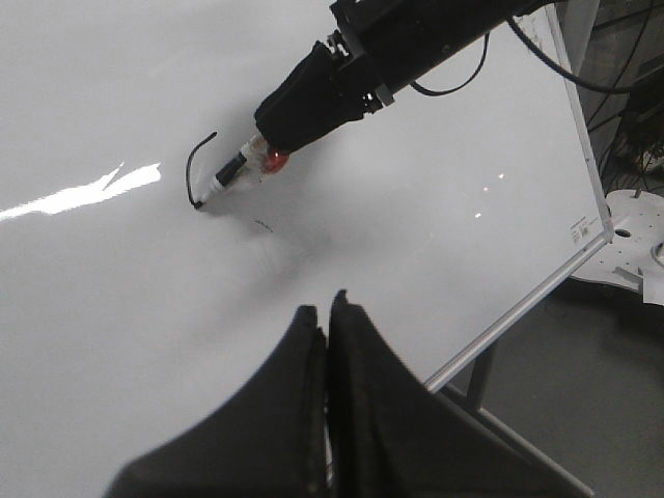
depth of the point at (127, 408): 35.6 cm.
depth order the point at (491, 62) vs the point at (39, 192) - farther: The point at (491, 62).
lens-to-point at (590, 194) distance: 73.6 cm.
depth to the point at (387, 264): 49.9 cm.
